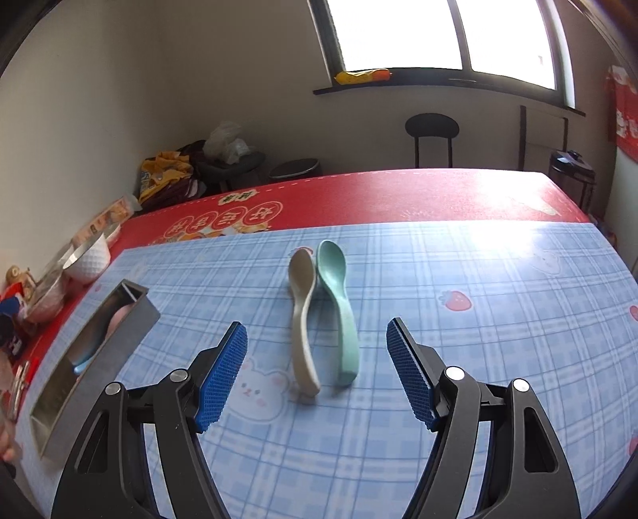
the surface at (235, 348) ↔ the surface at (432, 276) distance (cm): 19.3
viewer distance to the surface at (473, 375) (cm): 13.7
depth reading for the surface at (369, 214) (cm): 33.4
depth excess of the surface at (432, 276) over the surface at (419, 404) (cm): 15.1
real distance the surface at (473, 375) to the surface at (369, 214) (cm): 25.0
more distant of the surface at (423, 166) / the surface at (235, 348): surface at (423, 166)
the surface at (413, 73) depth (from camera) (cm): 80.8
